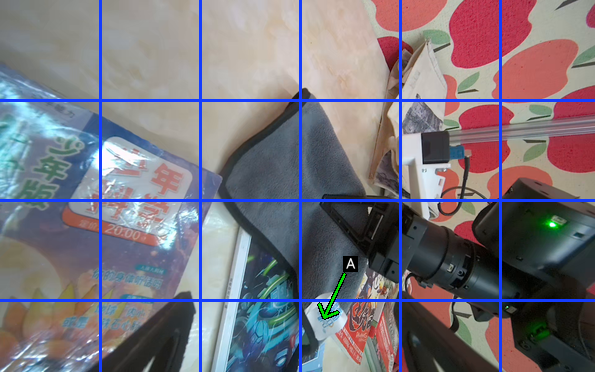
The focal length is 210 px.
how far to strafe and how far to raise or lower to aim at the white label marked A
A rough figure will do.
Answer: right by 34 mm, then down by 141 mm
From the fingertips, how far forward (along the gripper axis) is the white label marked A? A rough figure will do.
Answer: about 81 mm
